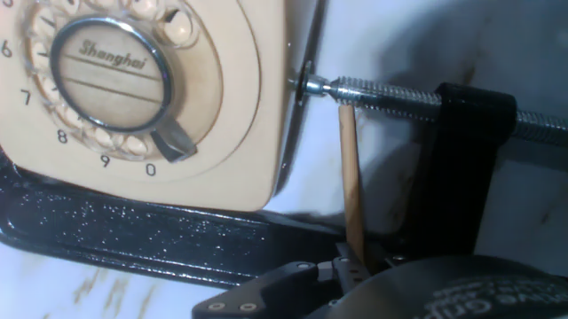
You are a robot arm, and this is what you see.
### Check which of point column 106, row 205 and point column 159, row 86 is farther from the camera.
point column 106, row 205

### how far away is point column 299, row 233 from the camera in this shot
around 23.1 cm

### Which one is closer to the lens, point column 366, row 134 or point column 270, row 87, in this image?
point column 270, row 87

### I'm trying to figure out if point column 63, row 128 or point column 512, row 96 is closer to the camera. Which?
point column 63, row 128

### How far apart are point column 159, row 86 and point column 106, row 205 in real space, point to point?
around 10.8 cm

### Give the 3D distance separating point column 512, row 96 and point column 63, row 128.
around 22.0 cm

